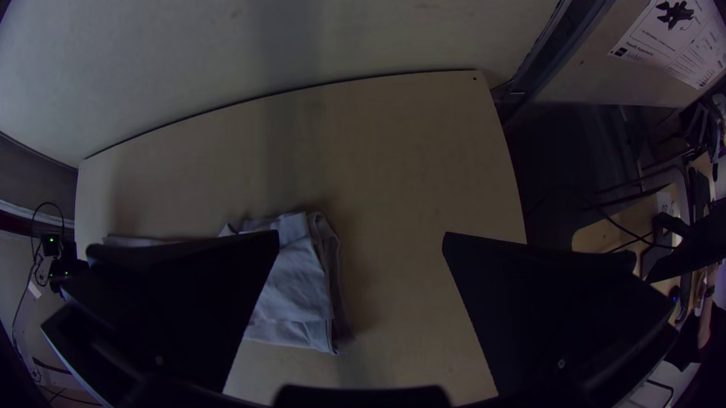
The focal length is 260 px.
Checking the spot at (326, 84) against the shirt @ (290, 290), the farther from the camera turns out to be the spot at (326, 84).
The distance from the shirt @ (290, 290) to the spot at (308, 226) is 10 centimeters.
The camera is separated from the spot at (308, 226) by 36 centimeters.
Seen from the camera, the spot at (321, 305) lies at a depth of 34 centimeters.
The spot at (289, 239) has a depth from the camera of 36 centimeters.
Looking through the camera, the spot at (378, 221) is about 37 centimeters away.
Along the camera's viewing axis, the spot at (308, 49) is 37 centimeters out.
